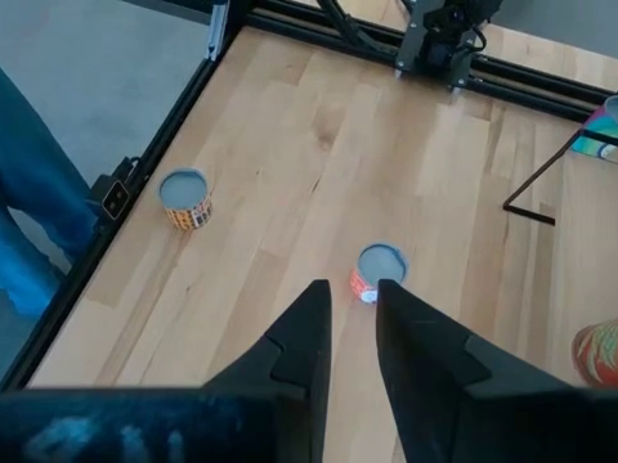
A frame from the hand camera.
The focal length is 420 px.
In camera coordinates, the spot at <515, 259> has a depth of 597 mm.
The z-distance from the camera to the spot at <513, 274> is 585 mm.
The actual distance between the spot at <589, 107> and the spot at <89, 279> is close to 854 mm.
Looking at the spot at <86, 250> and the spot at <589, 107>, the one further back is the spot at <589, 107>.
Looking through the camera, the spot at <349, 192> is about 625 mm away.
